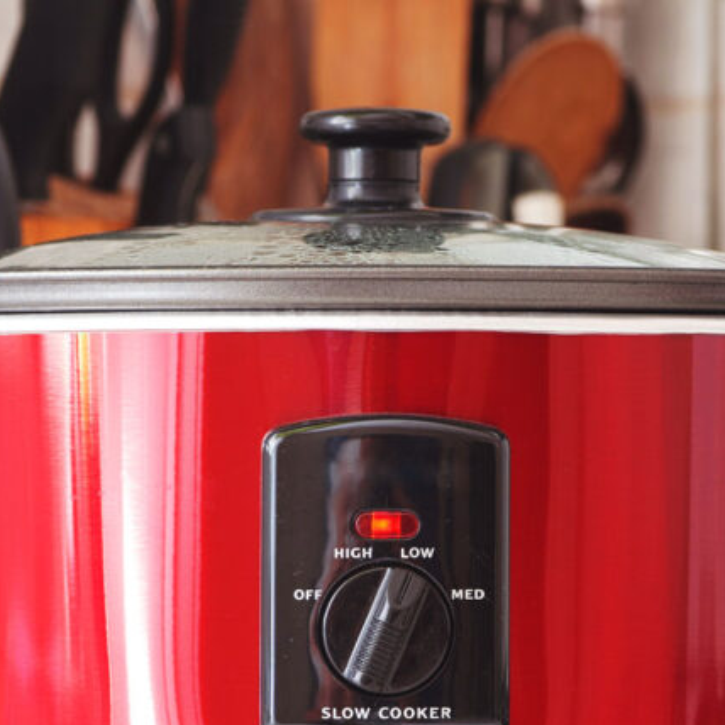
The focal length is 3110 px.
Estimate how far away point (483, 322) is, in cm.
95.4
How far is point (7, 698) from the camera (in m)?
0.977
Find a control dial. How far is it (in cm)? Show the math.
Pixel: (387, 629)
Edges: (322, 642), (449, 615)
Apparent size = √((449 - 322)² + (642 - 615)²) = 130 px
True size ≈ 4.0 cm
Distance = focal length × true size / apparent size = 3110 × 4.0 / 130 = 95.7 cm
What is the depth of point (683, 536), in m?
0.972
